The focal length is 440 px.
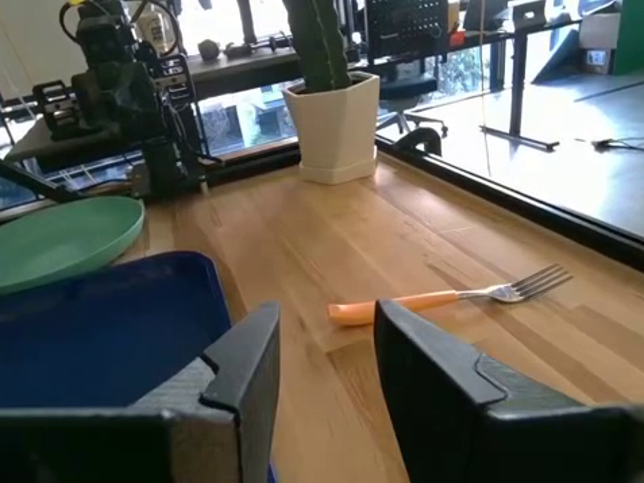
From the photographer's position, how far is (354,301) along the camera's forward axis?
40.8 centimetres

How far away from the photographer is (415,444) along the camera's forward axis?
0.082 metres

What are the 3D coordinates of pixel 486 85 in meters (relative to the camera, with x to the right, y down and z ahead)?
(1.410, -1.345, 3.881)

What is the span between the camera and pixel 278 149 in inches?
32.45

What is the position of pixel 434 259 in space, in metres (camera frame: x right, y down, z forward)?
(0.112, 0.018, 0.453)

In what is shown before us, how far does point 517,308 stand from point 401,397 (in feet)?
1.048

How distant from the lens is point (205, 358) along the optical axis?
72 mm

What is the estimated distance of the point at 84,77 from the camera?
19.38 inches

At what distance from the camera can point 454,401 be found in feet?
0.222

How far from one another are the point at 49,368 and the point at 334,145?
0.455m

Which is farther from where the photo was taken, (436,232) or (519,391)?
(436,232)

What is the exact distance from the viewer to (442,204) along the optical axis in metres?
0.564

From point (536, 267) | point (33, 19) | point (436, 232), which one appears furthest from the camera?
point (33, 19)

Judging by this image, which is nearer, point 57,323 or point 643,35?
point 57,323

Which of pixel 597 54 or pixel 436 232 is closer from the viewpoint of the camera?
pixel 436 232

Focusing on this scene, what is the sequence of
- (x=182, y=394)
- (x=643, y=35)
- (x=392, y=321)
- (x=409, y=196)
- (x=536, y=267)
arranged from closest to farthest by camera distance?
1. (x=182, y=394)
2. (x=392, y=321)
3. (x=536, y=267)
4. (x=409, y=196)
5. (x=643, y=35)

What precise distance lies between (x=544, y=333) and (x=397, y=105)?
138.85 inches

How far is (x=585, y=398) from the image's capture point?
0.288 meters

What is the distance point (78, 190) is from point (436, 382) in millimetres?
768

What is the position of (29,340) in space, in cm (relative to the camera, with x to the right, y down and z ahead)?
(-29.2, 9.9, 41.2)

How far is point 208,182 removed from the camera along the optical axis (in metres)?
0.751

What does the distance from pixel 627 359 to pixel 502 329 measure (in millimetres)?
79

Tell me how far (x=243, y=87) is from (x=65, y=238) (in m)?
0.676
